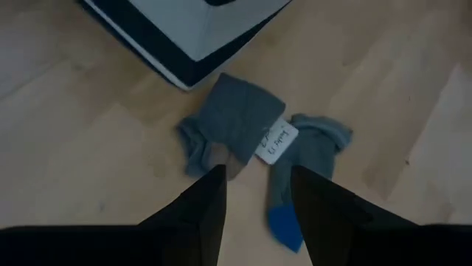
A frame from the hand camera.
Looking down the gripper's axis, how far ahead of the tips is the white tag at (276,142)? [cm] Roughly 14.1 cm
hand lined up w/ the white tag at (276,142) to within 3 cm? Reply YES or NO. NO
